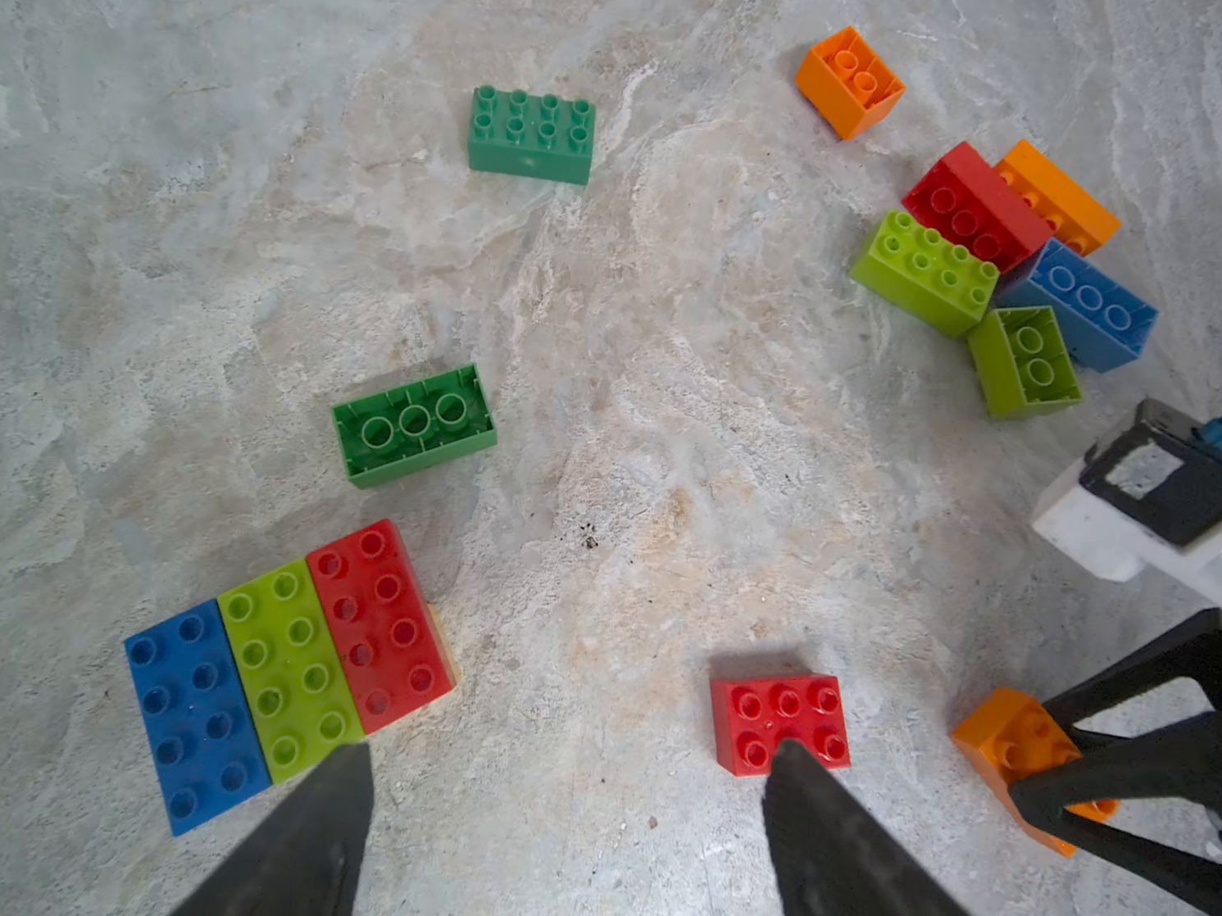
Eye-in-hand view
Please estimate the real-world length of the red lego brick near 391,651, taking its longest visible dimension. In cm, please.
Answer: ~6.1 centimeters.
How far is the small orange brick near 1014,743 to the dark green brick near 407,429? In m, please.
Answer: ~0.273 meters.
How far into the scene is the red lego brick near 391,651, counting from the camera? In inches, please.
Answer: ~7.5 inches.
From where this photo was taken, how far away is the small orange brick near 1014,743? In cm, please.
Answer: ~21.9 centimeters.
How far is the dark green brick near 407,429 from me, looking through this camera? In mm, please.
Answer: ~235 millimeters.
